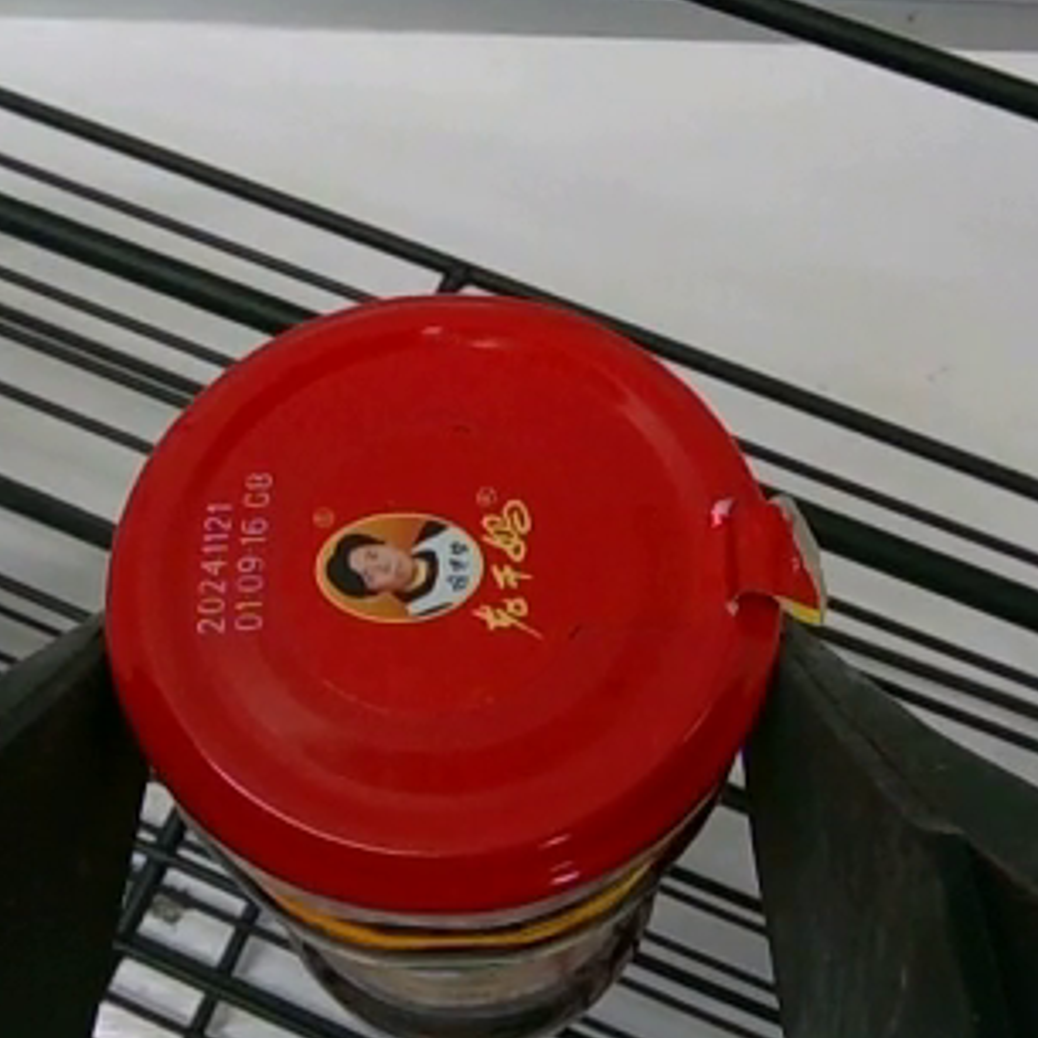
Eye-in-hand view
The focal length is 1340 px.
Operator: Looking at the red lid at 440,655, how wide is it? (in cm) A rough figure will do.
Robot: About 6 cm across.
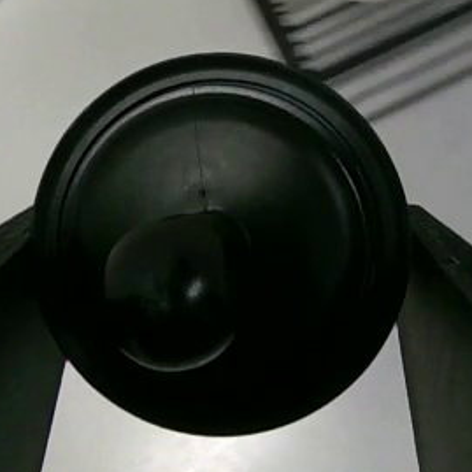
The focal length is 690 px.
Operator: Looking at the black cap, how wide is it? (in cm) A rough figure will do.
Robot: About 6 cm across.
